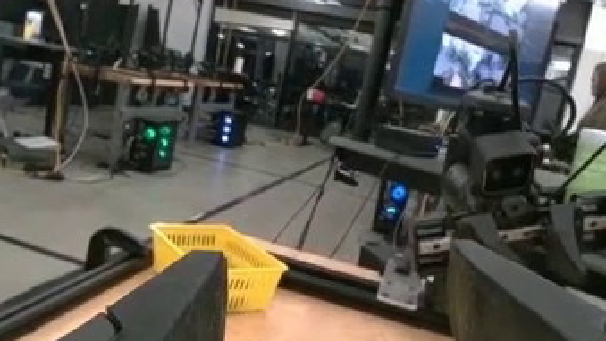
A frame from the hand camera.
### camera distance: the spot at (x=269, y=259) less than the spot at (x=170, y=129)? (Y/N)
Y

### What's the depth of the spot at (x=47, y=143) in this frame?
433 centimeters

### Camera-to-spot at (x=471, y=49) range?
139 centimeters

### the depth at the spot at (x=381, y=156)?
129 centimeters

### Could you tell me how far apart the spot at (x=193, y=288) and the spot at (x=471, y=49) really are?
141 centimeters

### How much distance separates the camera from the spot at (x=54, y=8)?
440 centimeters

